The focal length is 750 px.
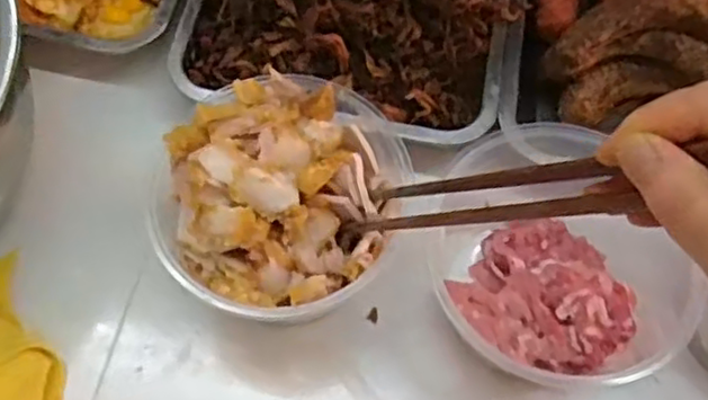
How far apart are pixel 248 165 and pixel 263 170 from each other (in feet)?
0.04

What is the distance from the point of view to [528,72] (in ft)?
2.08

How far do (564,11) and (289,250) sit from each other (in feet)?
1.07

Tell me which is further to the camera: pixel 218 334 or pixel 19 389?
pixel 218 334

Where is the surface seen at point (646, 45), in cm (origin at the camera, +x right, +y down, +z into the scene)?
(23.1, -12.3, 59.4)

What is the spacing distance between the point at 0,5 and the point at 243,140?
19.3 centimetres

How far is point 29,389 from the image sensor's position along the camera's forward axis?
0.50m

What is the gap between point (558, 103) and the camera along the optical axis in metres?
0.62

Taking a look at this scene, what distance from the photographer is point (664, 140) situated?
0.834 ft

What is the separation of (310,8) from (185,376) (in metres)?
0.30

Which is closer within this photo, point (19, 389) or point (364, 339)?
point (19, 389)

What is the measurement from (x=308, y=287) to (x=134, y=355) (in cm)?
16.9

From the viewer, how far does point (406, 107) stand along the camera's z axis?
23.31 inches

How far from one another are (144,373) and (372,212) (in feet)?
0.69

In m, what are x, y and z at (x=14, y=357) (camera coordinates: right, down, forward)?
(-0.225, 0.103, 0.504)

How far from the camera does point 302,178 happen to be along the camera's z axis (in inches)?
18.00

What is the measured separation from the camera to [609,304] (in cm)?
49.5

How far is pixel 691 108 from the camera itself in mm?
250

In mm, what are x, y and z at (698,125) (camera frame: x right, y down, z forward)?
(113, -25, 250)

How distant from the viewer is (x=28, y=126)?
0.56 meters
